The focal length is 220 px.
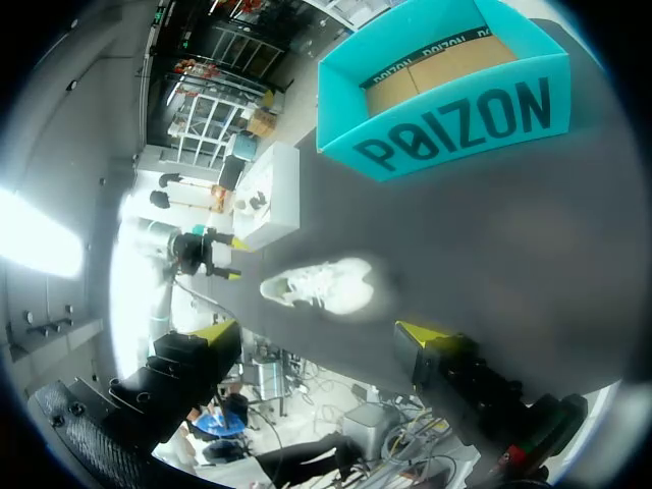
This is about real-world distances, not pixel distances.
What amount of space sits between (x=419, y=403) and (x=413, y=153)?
1141 mm

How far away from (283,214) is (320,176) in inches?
5.81

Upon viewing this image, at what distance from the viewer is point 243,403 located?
2044 millimetres

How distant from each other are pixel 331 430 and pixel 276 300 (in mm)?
1707

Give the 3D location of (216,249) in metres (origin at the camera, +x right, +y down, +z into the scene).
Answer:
(-0.605, 0.020, 1.165)

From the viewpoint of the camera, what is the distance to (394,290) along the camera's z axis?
361 millimetres

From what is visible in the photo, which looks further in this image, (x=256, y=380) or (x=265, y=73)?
(x=265, y=73)

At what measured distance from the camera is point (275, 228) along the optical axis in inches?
24.55

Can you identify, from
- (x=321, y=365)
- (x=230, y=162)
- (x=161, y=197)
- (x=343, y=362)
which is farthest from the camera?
(x=161, y=197)

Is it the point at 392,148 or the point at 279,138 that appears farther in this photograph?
the point at 279,138

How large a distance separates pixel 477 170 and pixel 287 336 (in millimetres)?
644

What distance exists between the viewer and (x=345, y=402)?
1.313 metres

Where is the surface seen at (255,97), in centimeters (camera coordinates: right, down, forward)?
(-101.6, -234.9, 271.1)

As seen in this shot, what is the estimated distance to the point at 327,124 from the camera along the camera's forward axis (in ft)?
1.101

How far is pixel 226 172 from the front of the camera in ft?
5.425

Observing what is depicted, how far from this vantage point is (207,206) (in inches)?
167.59

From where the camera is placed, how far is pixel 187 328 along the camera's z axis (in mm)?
3459

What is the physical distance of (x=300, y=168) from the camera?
66.9 centimetres

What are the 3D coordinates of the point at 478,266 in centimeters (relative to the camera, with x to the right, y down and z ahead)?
(22.9, 3.0, 24.8)

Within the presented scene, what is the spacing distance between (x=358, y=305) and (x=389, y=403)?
3.168 feet

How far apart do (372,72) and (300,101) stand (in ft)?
8.520

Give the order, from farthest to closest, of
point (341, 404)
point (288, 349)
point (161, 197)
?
point (161, 197) > point (341, 404) > point (288, 349)

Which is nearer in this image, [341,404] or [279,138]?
[341,404]
